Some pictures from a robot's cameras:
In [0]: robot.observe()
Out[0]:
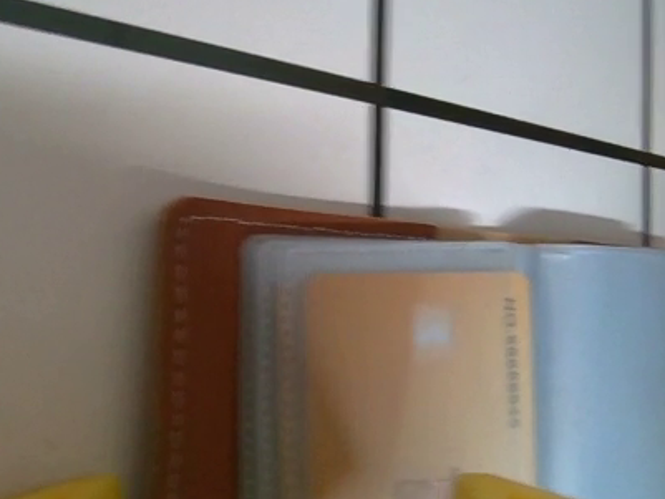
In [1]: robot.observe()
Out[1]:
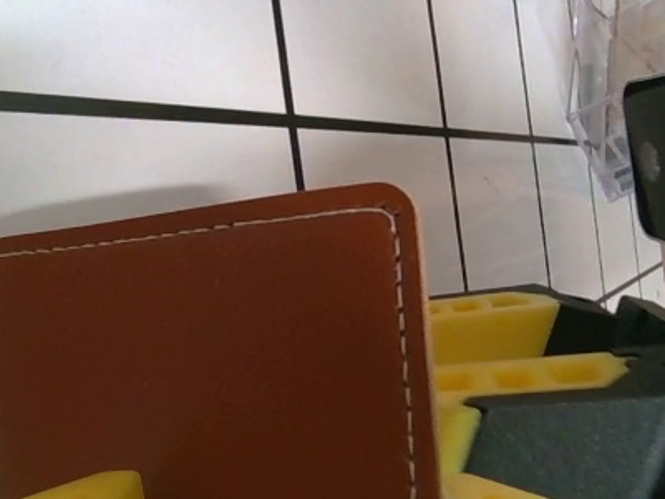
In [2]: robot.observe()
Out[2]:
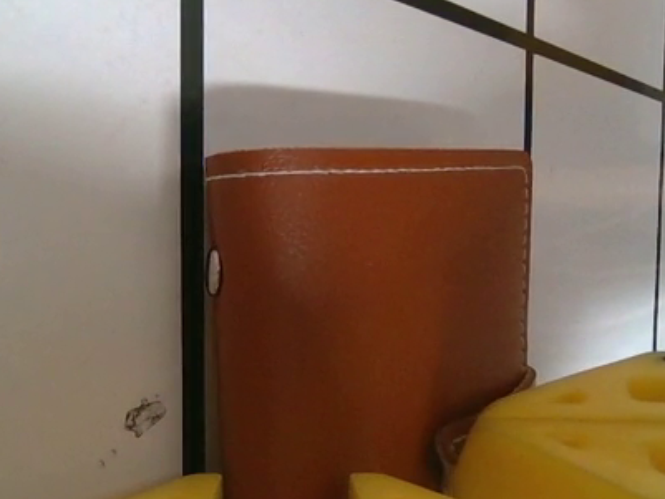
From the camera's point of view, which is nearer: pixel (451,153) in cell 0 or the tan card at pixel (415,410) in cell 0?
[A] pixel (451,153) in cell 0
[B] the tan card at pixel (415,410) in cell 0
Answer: [B] the tan card at pixel (415,410) in cell 0
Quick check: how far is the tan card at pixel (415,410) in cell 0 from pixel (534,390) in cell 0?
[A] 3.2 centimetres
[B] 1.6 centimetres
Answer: [A] 3.2 centimetres
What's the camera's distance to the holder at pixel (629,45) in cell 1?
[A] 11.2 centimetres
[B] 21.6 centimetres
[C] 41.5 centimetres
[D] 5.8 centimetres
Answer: [C] 41.5 centimetres
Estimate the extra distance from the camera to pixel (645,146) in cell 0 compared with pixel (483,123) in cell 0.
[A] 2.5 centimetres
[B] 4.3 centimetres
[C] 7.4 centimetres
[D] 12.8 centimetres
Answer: [B] 4.3 centimetres
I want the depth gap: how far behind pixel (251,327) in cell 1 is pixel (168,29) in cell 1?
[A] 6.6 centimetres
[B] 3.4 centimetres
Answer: [A] 6.6 centimetres
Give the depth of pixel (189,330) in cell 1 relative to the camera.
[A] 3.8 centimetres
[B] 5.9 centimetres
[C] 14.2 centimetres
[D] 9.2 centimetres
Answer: [D] 9.2 centimetres
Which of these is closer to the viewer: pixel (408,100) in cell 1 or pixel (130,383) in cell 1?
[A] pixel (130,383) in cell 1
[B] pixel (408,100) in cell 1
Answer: [A] pixel (130,383) in cell 1
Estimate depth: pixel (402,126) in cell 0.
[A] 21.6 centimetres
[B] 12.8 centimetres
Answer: [B] 12.8 centimetres
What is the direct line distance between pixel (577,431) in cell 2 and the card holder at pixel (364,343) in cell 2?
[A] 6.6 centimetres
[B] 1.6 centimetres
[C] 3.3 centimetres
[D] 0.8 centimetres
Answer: [C] 3.3 centimetres
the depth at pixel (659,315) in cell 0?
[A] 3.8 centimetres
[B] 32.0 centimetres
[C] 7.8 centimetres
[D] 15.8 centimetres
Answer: [D] 15.8 centimetres
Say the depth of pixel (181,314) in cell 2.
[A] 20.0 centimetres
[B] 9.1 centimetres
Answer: [B] 9.1 centimetres
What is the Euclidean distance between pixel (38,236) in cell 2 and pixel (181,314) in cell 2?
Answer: 2.3 centimetres
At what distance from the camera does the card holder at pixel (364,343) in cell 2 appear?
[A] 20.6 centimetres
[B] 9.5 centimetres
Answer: [B] 9.5 centimetres
